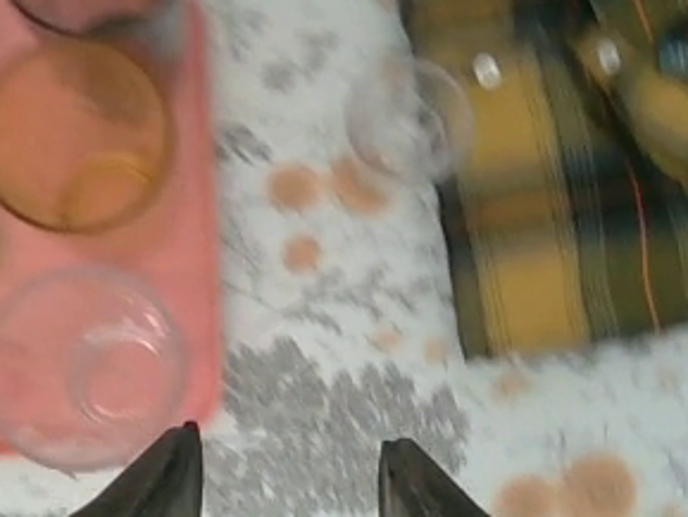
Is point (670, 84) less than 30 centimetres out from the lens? no
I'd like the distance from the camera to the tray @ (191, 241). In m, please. 0.522 metres
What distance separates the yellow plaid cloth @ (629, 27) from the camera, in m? 0.533 metres
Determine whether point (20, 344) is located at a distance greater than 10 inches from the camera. yes
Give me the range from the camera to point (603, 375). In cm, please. 53.7 centimetres
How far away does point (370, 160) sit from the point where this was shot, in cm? 54.5 centimetres
